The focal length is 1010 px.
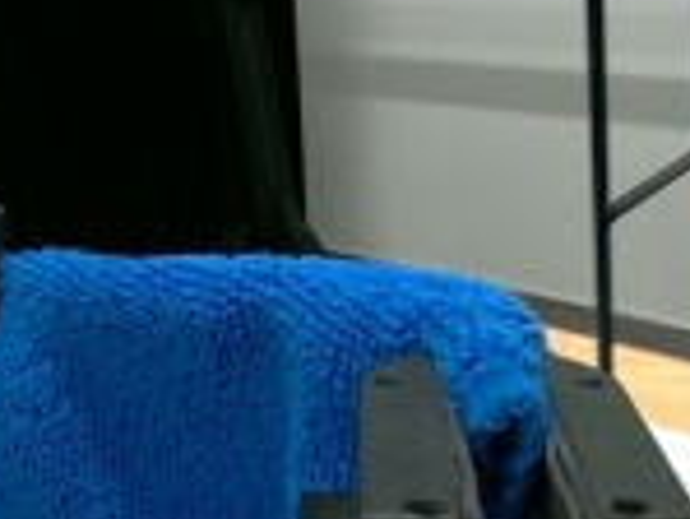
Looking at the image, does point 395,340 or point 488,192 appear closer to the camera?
point 395,340

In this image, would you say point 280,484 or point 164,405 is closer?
point 280,484

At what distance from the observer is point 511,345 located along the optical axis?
0.343 ft

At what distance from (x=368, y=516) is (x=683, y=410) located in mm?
491

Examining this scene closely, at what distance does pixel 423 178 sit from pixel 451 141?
102 mm

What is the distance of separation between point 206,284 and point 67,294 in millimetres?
30

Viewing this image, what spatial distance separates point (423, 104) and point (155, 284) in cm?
171.8

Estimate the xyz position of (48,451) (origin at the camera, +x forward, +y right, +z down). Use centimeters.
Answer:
(17.0, -5.0, 3.3)

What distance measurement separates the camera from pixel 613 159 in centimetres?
161.6

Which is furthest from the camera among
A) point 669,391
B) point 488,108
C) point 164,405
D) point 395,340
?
point 488,108

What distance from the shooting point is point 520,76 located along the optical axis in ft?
5.558

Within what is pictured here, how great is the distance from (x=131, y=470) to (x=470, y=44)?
64.58 inches

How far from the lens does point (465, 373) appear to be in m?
0.105

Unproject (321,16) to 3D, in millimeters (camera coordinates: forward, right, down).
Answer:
(1930, -40, -446)

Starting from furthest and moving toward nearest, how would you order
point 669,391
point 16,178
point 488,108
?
point 488,108
point 16,178
point 669,391

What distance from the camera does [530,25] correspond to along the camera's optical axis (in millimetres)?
1648

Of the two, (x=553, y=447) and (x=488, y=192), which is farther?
(x=488, y=192)

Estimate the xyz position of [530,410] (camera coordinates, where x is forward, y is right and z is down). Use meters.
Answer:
(0.094, 0.018, 0.014)

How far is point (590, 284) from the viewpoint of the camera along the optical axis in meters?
1.753

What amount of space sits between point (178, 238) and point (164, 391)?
1742 mm

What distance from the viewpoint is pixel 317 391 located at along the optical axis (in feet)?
0.419

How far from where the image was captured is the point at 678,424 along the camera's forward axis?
51.5 cm

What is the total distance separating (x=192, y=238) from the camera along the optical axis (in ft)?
6.242
